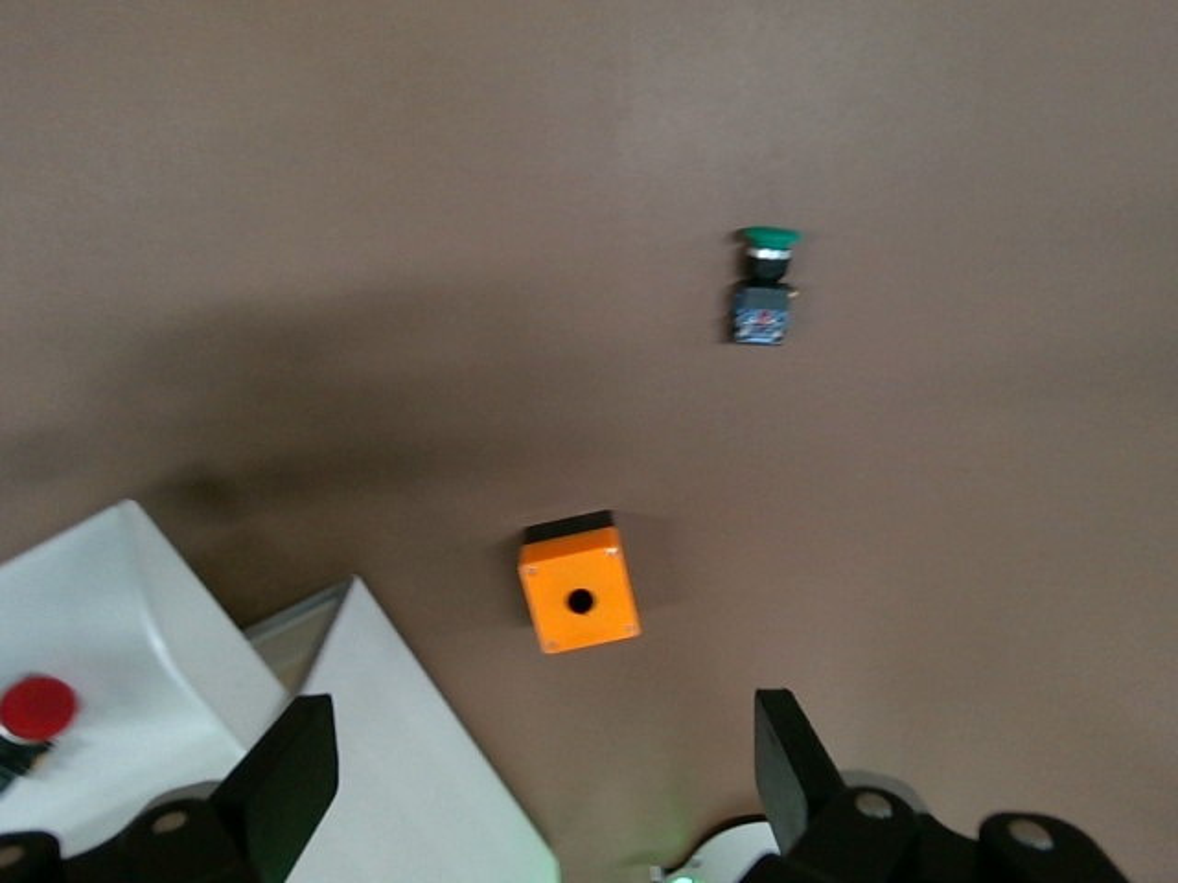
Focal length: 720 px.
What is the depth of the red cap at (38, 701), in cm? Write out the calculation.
Actual size ~ 3.6 cm
Opposite edges: (38, 676), (38, 740)
Apparent size = 740 - 676 = 64 px
Distance = focal length * actual size / apparent size = 720 * 3.6 / 64 = 40.5 cm
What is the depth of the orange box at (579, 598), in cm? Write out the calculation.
Actual size ~ 9.6 cm
Opposite edges: (562, 521), (590, 645)
Apparent size = sqrt((590 - 562)**2 + (645 - 521)**2) = 127 px
Distance = focal length * actual size / apparent size = 720 * 9.6 / 127 = 54.4 cm
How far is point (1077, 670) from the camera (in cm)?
63.6
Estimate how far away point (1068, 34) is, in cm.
46.3
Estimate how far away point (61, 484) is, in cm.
53.6
